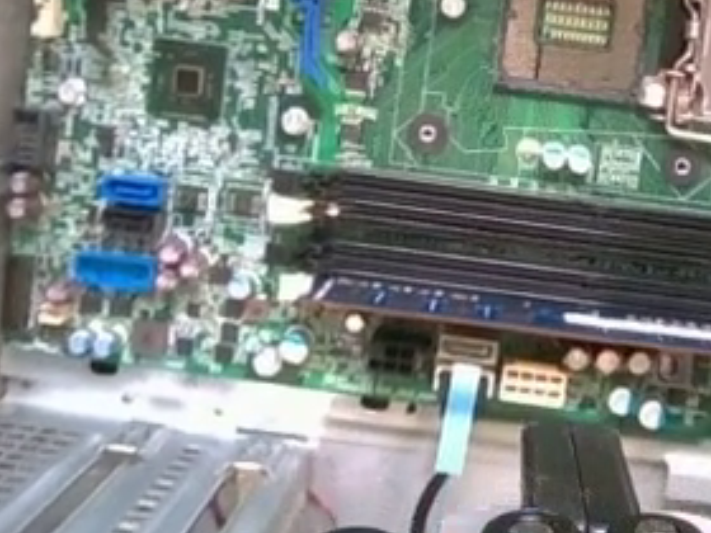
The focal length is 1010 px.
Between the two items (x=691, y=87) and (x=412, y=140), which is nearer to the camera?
(x=691, y=87)

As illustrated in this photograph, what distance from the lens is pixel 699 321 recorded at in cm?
28.6

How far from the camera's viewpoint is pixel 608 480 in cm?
14.1

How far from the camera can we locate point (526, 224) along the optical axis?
288mm

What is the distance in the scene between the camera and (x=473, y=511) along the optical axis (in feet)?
1.070

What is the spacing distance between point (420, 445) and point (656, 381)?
79 millimetres

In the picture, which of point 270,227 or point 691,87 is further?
point 270,227

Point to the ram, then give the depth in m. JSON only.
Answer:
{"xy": [549, 300], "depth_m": 0.291}

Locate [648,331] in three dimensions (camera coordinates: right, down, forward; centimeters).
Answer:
(8.0, 1.8, 27.1)

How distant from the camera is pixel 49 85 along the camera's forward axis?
307 millimetres

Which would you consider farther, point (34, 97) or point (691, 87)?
point (34, 97)

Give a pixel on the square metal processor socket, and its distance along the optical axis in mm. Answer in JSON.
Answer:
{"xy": [580, 21], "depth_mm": 280}

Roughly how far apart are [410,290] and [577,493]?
0.155 meters

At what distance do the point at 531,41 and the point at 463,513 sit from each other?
0.150 m

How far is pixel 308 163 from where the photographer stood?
300 mm

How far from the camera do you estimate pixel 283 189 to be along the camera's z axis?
284mm

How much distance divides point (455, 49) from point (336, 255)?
0.069 m

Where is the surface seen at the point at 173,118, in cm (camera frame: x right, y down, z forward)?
(-5.3, -4.4, 30.4)

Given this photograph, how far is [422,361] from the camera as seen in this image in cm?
30.6

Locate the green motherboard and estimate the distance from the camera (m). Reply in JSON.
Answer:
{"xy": [450, 34], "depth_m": 0.287}
